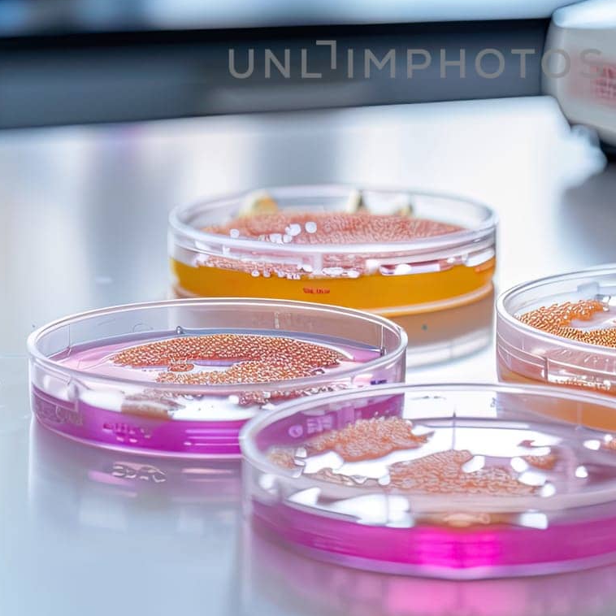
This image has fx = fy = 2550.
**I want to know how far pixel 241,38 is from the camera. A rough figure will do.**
Around 121 cm

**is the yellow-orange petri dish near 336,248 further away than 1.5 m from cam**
No

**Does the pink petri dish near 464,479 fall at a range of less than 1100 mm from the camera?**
Yes

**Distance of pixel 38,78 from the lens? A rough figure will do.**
Around 113 cm

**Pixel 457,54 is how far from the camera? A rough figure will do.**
Around 121 cm

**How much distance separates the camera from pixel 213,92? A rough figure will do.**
Around 114 cm

